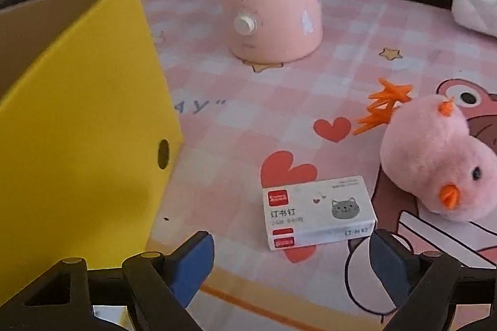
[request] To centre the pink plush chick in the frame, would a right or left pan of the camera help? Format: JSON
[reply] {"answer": "right"}
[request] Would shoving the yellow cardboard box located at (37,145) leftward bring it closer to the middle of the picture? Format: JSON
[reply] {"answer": "no"}
